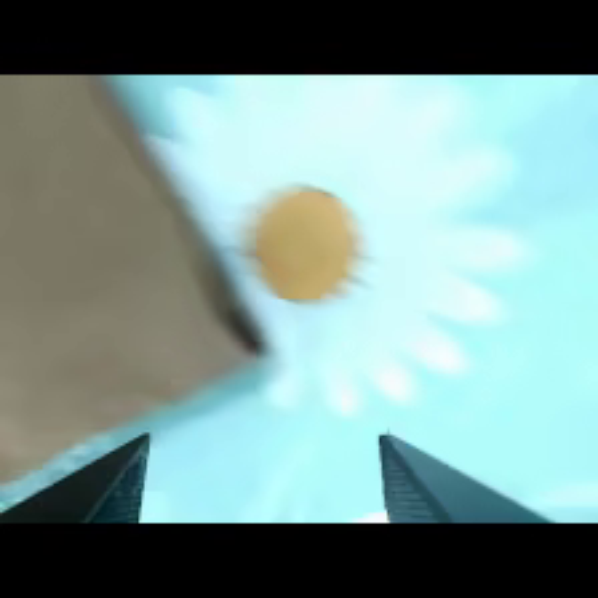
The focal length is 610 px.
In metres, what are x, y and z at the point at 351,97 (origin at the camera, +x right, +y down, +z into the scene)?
(0.027, -0.069, 0.180)

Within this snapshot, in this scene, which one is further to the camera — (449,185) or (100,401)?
(100,401)

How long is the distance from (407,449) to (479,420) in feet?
0.144

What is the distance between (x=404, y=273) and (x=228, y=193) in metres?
0.064

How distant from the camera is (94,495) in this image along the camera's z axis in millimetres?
147

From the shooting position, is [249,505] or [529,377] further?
[249,505]

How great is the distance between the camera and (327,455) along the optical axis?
0.242 m

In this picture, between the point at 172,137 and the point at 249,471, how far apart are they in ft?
0.458

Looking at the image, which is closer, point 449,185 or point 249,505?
point 449,185

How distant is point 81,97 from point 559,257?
16.4 cm

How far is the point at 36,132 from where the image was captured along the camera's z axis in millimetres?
227

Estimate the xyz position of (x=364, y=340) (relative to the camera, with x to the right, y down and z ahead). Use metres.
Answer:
(0.036, 0.003, 0.213)

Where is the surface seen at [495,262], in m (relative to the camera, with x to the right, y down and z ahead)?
(0.071, -0.021, 0.184)

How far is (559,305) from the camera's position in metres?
0.183

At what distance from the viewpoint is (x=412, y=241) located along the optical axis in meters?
0.191

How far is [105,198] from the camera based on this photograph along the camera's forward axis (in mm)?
227

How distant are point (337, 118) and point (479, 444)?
4.72 inches

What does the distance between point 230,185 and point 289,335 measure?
0.187 feet

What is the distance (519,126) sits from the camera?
0.167 metres

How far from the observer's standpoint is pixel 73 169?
22.7 cm

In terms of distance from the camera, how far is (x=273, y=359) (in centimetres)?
23.1
